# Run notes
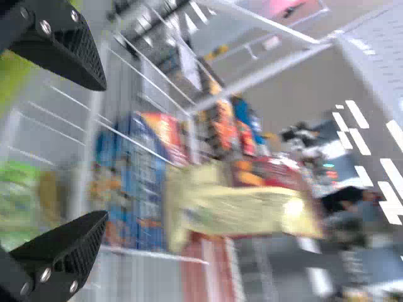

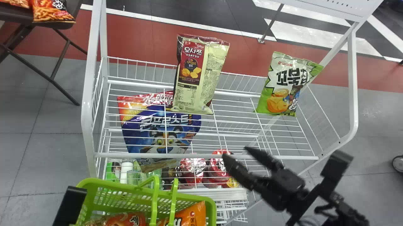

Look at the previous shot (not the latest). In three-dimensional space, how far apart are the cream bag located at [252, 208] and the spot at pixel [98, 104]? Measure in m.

0.262 m.

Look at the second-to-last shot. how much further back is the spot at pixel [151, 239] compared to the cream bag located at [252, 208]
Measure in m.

0.055 m.

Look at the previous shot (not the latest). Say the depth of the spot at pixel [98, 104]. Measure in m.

0.343 m.

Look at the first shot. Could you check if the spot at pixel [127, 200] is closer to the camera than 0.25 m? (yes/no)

No.

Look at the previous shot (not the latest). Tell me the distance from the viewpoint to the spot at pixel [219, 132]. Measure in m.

1.232 m.

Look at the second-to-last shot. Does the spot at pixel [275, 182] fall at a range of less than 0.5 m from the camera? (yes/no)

Yes.

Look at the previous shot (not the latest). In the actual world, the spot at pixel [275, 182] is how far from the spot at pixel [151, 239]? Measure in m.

0.222 m.

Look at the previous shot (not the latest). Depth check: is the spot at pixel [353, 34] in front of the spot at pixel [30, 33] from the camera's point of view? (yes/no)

No.

